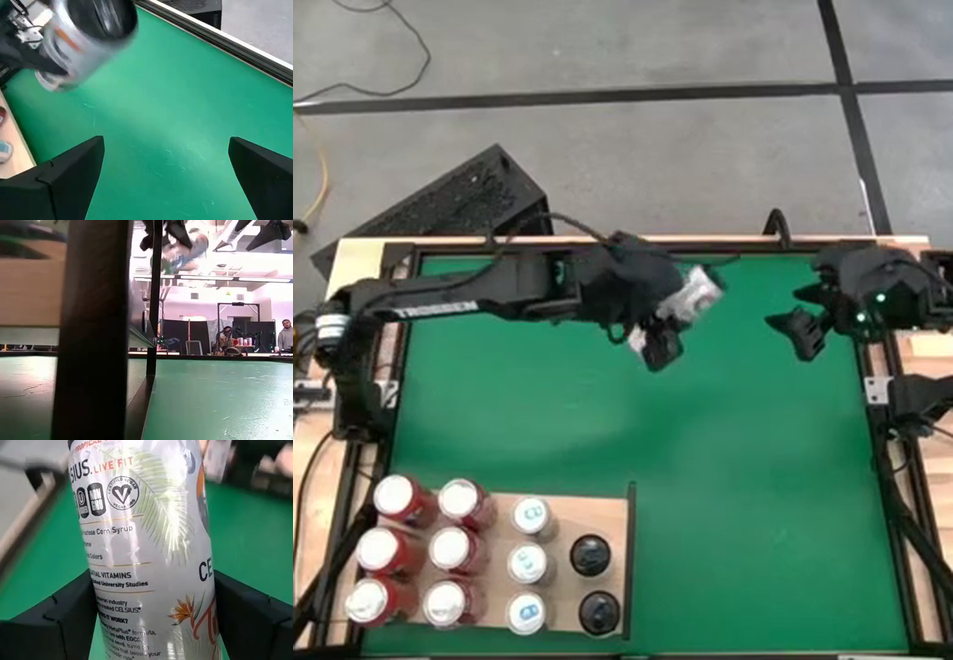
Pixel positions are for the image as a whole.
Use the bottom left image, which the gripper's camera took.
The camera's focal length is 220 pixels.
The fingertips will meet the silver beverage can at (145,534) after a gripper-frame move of 0.6 centimeters left, 3.2 centimeters up and 2.4 centimeters back.
